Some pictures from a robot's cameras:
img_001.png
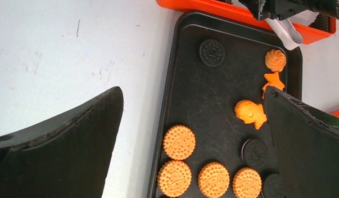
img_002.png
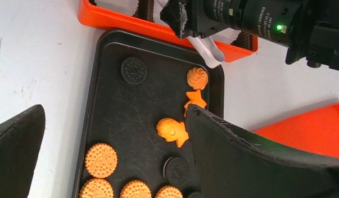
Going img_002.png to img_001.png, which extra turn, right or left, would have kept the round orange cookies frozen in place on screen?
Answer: right
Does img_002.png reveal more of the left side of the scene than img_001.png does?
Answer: no
